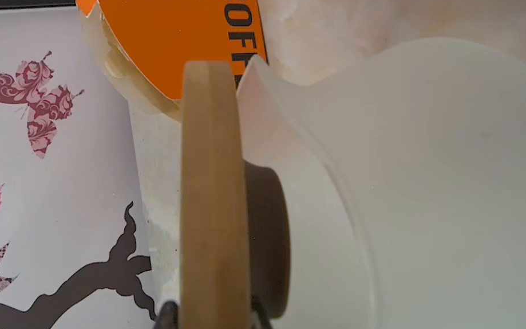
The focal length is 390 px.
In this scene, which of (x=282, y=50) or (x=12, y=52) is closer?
(x=282, y=50)

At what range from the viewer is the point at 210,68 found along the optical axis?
82 millimetres

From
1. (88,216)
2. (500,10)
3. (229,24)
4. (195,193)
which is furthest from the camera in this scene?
(88,216)

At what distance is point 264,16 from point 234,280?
0.217 meters

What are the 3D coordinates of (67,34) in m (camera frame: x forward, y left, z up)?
(0.685, 0.383, 0.236)

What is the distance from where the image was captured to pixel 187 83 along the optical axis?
81 mm

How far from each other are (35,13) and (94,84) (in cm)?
16.4

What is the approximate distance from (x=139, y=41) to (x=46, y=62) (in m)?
0.592

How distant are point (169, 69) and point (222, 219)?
16.5cm

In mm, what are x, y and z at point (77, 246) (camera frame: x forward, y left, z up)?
(740, 364, -147)

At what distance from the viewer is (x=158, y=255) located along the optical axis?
68.2 cm

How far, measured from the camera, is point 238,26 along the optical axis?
0.247 metres

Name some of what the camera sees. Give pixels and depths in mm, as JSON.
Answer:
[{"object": "orange box", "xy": [172, 28], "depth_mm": 219}]

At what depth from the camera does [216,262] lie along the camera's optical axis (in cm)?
6.9

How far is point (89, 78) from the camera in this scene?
0.716 m

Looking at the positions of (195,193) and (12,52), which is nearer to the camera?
(195,193)

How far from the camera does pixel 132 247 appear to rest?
79.6cm

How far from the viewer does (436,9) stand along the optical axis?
0.155 m
